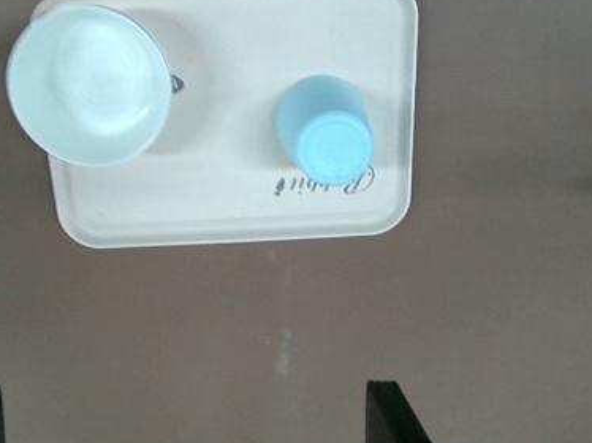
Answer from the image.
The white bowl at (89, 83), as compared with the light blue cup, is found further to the left in the image.
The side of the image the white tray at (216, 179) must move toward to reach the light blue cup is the right.
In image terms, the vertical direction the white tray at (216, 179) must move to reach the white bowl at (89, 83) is up.
